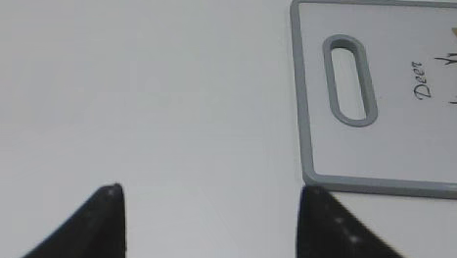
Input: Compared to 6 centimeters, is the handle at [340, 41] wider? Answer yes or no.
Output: No
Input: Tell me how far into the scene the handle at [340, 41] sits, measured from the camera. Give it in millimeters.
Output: 475 millimeters
